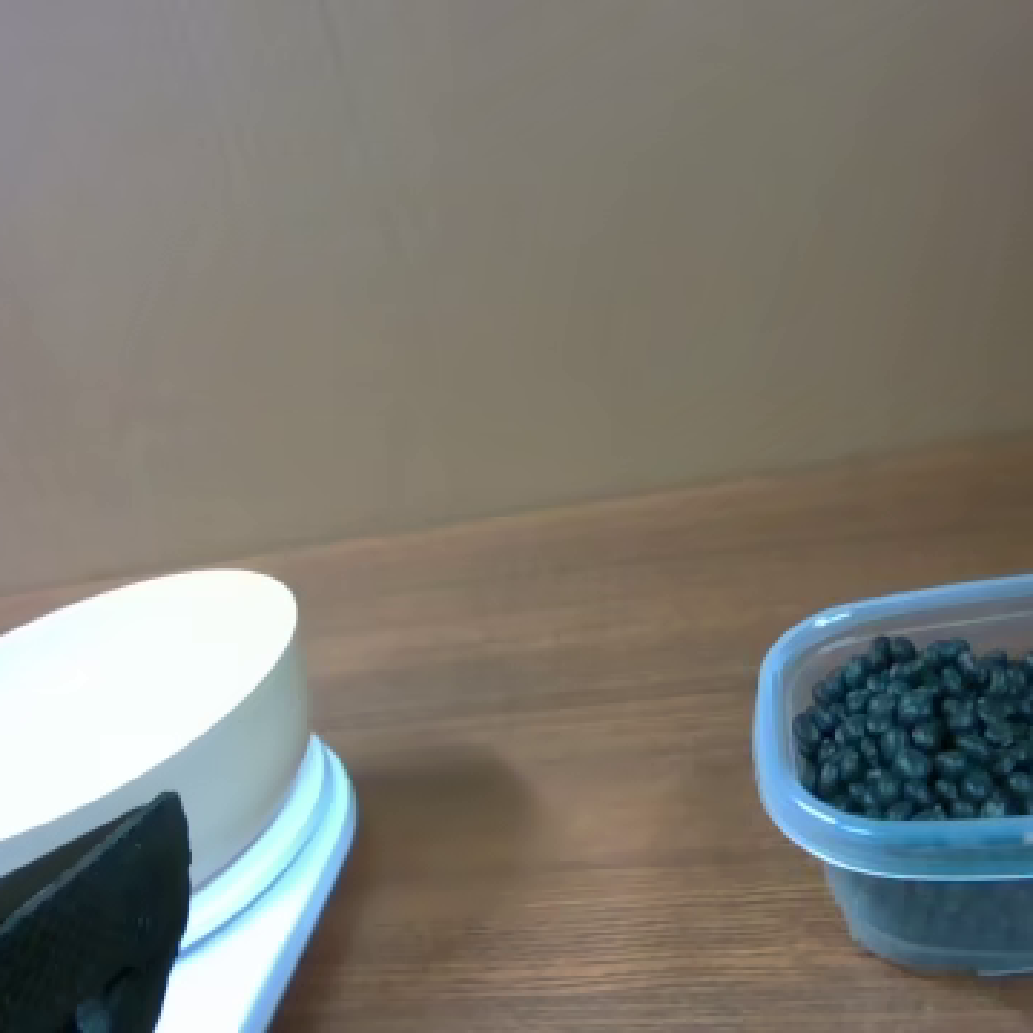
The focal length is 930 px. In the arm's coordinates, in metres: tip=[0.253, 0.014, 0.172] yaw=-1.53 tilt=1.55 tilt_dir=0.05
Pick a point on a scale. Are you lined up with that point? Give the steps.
Scale: at (259, 905)
Where the gripper would land if lowered straight down: below the image
Offset right in the image ≈ -0.172 m
Offset up in the image ≈ 0.161 m
Image right, in the arm's axes = (cos(yaw), sin(yaw)) = (cos(-1.53), sin(-1.53)) = (0.041, -0.999)
Image up, in the arm's axes = (-sin(yaw), cos(yaw)) = (0.999, 0.041)
Move = offset right · image right + offset up · image up = -0.172 · (0.041, -0.999) + 0.161 · (0.999, 0.041) = (0.154, 0.178) m
New position = tip + move = (0.253, 0.014) + (0.154, 0.178) = (0.407, 0.192) m
Distance to move = √(0.154² + 0.178²) = 0.235 m
Lined up (within 0.02 m)? 0.235 ≥ 0.02, so no
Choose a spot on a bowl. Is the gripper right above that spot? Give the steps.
Bowl: at (130, 701)
Where the gripper would land if lowered straight down: below the image
Offset right in the image ≈ -0.258 m
Offset up in the image ≈ 0.257 m
Image right, in the arm's axes = (cos(yaw), sin(yaw)) = (cos(-1.53), sin(-1.53)) = (0.041, -0.999)
Image up, in the arm's axes = (-sin(yaw), cos(yaw)) = (0.999, 0.041)
Move = offset right · image right + offset up · image up = -0.258 · (0.041, -0.999) + 0.257 · (0.999, 0.041) = (0.246, 0.268) m
New position = tip + move = (0.253, 0.014) + (0.246, 0.268) = (0.499, 0.282) m
Distance to move = √(0.246² + 0.268²) = 0.364 m
Lined up (within 0.02 m)? 0.364 ≥ 0.02, so no
